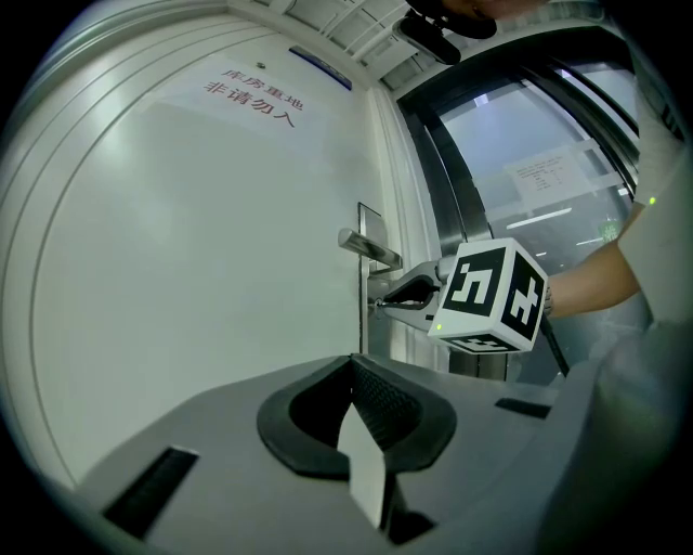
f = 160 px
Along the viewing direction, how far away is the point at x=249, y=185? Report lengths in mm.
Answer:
roughly 171 mm
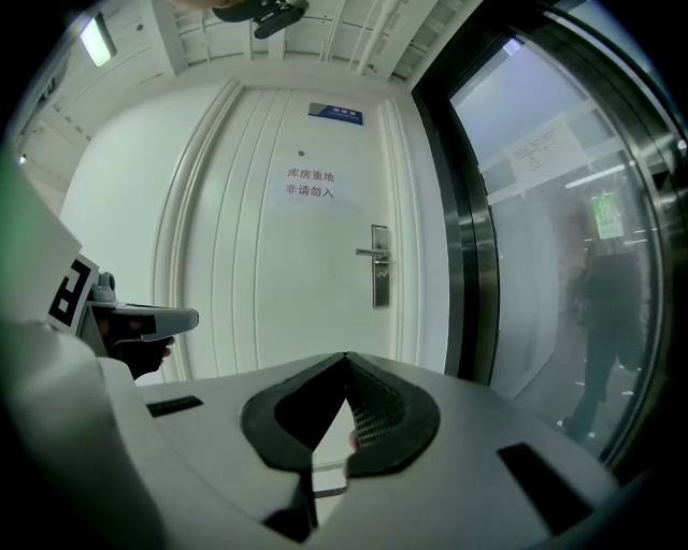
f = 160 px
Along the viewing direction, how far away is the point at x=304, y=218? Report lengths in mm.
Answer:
roughly 577 mm
